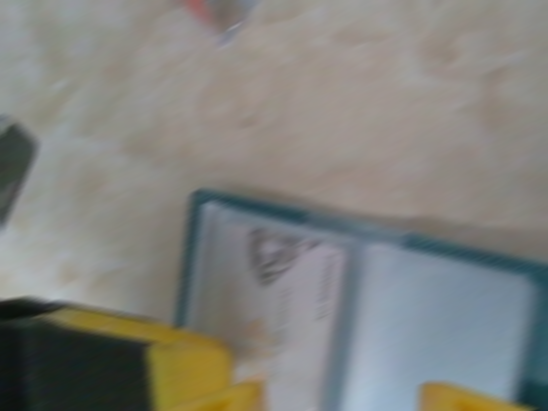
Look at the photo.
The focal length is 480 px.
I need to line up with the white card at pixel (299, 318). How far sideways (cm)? 1.6 cm left
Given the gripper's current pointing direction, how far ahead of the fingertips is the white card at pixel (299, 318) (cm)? 7.8 cm
